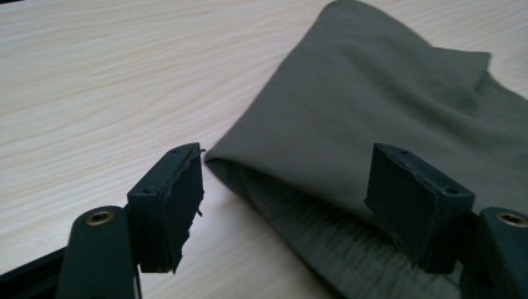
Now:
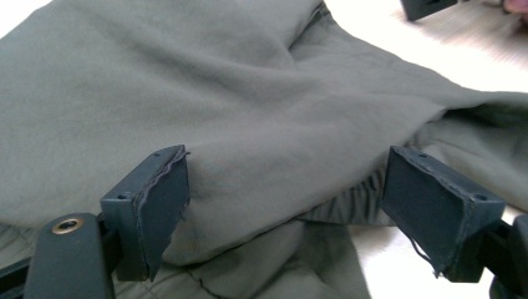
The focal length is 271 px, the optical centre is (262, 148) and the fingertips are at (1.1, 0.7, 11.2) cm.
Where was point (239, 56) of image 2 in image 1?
[443, 101]
